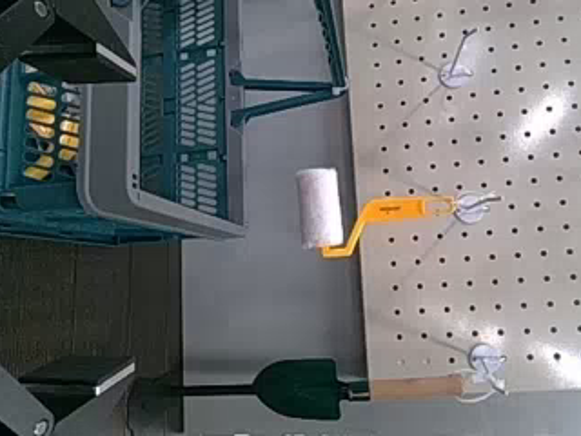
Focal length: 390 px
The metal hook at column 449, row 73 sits 19.4 in from the camera.
